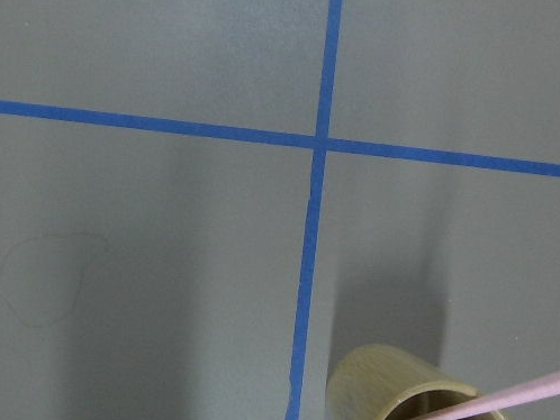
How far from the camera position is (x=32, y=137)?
1.290ft

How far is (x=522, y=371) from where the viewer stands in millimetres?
398

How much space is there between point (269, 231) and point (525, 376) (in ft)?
0.735

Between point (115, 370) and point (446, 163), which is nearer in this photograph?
point (115, 370)

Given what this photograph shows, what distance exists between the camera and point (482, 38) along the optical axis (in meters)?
0.419

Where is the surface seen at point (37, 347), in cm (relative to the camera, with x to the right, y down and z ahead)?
(-18.0, 10.2, 38.0)

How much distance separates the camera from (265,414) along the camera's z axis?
1.263 feet

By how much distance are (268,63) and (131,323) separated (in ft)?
0.741

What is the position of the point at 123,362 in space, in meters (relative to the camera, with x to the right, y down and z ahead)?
(-0.117, 0.114, 0.383)

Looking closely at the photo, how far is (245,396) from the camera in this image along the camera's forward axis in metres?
0.385

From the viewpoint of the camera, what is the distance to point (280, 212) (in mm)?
398

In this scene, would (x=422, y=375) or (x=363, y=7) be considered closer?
(x=422, y=375)

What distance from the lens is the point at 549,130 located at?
41.5cm

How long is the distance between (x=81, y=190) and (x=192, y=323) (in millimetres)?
132

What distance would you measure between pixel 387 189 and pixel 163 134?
0.178 meters

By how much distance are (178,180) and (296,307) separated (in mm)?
132

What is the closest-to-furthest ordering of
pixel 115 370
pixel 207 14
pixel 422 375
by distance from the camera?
pixel 422 375 → pixel 115 370 → pixel 207 14

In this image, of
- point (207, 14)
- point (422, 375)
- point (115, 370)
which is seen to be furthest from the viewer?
point (207, 14)

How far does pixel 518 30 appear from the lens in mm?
421

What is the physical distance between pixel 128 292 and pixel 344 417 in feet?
0.590

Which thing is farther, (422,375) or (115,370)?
(115,370)

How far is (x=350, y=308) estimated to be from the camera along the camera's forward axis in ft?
1.296

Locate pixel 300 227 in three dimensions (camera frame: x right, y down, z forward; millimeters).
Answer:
(16, 13, 398)
